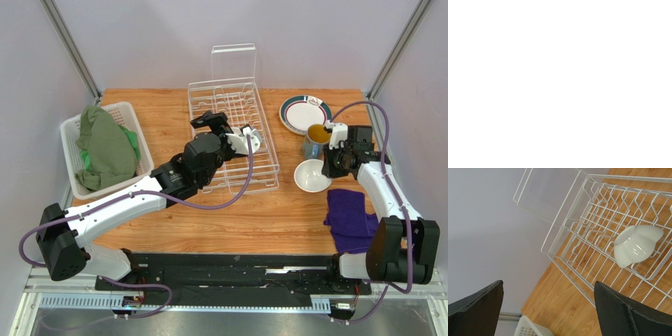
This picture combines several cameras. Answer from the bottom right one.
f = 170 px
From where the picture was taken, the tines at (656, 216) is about 38.4 cm away.
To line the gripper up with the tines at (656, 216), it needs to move 24.4 cm to the right.
